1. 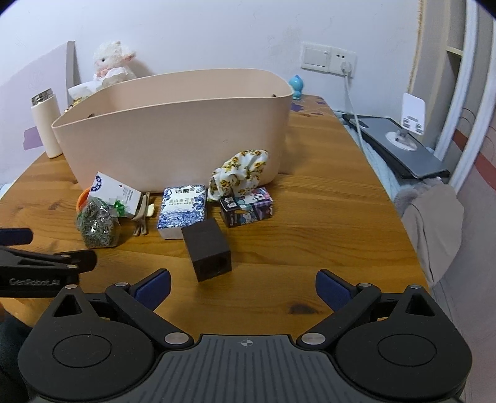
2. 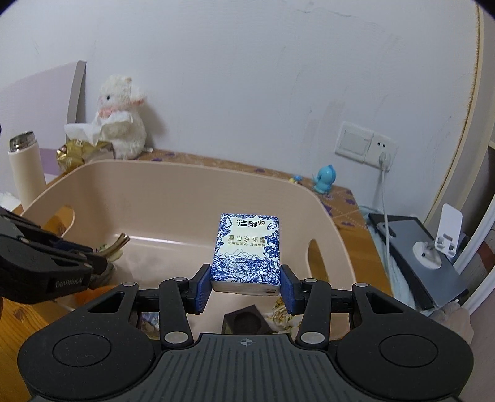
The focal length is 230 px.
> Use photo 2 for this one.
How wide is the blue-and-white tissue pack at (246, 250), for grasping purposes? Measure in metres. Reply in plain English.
Around 0.041 meters across.
